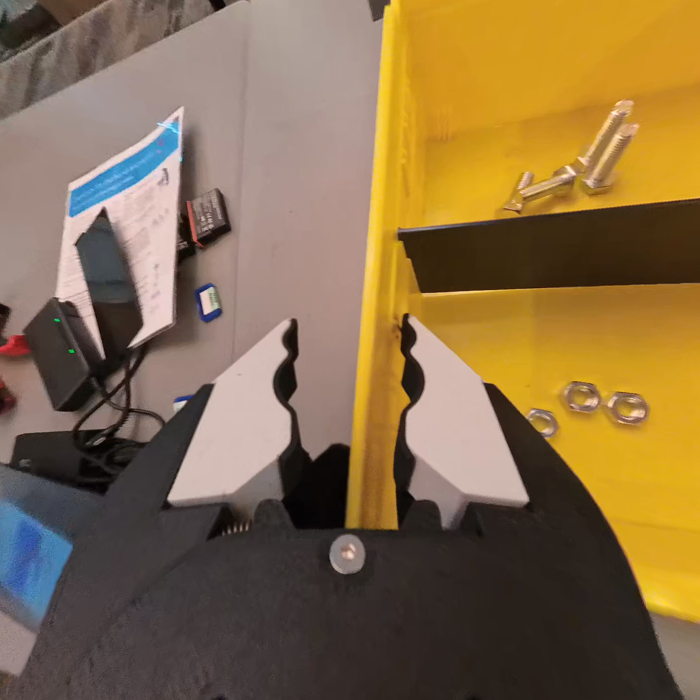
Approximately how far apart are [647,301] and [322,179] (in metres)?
0.253

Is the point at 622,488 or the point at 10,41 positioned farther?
the point at 10,41

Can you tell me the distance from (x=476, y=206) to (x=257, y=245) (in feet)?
0.623

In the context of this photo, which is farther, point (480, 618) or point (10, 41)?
point (10, 41)

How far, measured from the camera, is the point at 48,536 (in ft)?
0.741

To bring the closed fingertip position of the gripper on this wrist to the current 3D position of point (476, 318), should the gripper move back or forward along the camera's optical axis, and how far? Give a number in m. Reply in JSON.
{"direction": "forward", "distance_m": 0.043}

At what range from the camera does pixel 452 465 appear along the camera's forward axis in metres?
0.067

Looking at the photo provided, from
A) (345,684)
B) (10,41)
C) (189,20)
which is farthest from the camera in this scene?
(10,41)

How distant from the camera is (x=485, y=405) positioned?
8.4cm

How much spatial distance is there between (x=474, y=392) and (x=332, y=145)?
27.7 centimetres

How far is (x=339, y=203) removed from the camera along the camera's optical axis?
25.5 centimetres

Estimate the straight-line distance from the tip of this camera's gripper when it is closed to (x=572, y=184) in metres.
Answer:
0.170

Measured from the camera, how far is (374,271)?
119mm

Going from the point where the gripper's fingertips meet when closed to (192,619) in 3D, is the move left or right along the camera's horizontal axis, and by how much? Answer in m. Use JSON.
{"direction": "left", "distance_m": 0.023}

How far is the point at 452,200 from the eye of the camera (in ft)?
0.710

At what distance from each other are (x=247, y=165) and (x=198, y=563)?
0.350 metres

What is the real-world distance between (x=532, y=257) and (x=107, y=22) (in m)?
3.243

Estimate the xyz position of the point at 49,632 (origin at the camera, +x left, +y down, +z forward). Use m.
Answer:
(0.045, 0.042, 0.044)

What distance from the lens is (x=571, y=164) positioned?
195 mm

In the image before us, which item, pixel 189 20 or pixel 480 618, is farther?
pixel 189 20

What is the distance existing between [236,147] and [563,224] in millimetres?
339

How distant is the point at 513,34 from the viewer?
168 millimetres

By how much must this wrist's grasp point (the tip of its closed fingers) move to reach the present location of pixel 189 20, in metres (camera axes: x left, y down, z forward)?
(0.905, -1.838, 1.503)

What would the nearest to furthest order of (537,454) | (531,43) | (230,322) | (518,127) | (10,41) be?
(537,454) → (531,43) → (518,127) → (230,322) → (10,41)

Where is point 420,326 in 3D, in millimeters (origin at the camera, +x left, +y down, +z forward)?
(-29, -10, 120)

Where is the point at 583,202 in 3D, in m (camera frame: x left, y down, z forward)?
(-0.151, -0.096, 0.190)

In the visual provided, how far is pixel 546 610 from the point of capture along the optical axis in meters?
0.043
